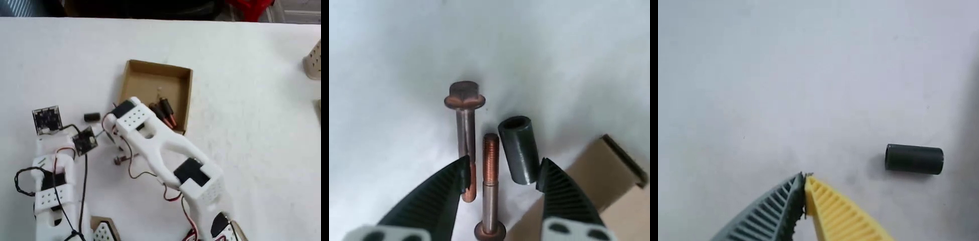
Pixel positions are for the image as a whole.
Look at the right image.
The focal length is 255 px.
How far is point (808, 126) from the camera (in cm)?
20.3
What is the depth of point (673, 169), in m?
0.195
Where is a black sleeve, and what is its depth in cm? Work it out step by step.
Pixel: (913, 159)
Edges: (913, 172), (915, 146)
Apparent span = sqrt((915 - 913)**2 + (172 - 146)**2) = 26 px
Real span ~ 1.7 cm
Distance from the camera = focal length * real span / apparent span = 255 * 1.7 / 26 = 16.7 cm
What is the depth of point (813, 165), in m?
0.185
